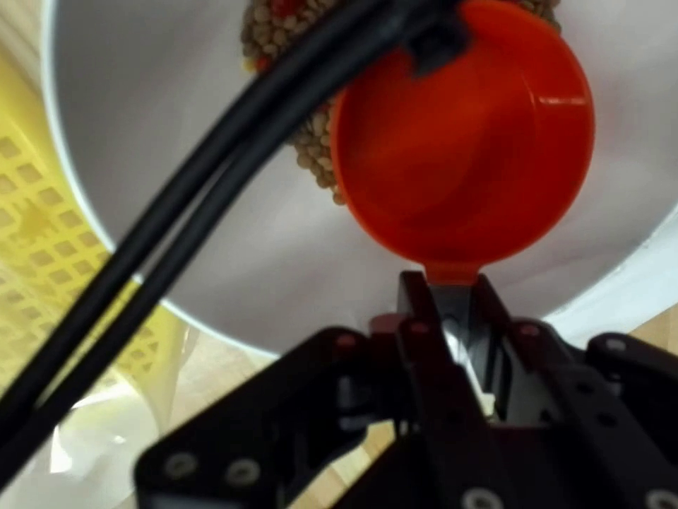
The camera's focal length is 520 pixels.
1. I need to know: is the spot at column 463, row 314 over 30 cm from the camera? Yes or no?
No
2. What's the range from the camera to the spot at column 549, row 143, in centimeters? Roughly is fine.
That's 17 cm.
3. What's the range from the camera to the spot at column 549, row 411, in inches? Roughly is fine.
Looks like 4 in.
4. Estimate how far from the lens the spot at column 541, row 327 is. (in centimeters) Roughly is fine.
I'd say 13 cm.
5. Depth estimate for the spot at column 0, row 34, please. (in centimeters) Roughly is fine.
Around 17 cm.
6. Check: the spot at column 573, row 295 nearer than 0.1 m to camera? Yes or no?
No
